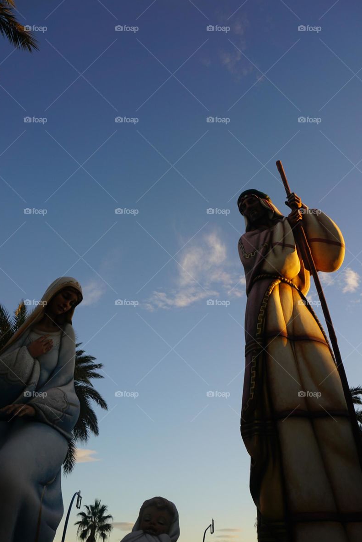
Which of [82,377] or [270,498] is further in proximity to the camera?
[82,377]

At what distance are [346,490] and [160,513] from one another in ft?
7.70

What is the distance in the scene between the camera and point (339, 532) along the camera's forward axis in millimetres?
4774

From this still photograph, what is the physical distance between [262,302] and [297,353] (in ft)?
3.06

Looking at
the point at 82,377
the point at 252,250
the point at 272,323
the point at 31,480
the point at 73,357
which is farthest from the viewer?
the point at 82,377

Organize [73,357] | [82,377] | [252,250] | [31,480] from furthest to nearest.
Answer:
[82,377], [252,250], [73,357], [31,480]

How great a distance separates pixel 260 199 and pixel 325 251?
156cm

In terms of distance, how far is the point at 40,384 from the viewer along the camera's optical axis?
13.7 ft

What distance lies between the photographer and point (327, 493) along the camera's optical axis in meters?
5.05

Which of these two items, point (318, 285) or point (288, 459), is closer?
point (288, 459)

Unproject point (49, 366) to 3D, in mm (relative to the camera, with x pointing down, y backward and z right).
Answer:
(947, -4327, -1302)

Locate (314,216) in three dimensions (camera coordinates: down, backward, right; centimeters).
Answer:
(-99, -795, 243)

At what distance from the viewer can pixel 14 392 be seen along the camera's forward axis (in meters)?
3.99

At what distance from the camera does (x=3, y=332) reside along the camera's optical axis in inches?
567

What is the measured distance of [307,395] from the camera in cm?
579

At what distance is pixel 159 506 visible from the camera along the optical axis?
13.5 feet

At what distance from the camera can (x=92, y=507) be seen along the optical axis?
3887cm

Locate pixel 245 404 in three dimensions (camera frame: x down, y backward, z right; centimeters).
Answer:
(180, -586, 87)

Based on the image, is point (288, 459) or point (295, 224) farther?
point (295, 224)

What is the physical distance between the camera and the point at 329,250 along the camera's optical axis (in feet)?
25.5

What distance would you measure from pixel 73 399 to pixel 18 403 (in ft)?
1.59

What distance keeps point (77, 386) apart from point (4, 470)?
1427 cm

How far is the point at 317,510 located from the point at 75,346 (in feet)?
10.8
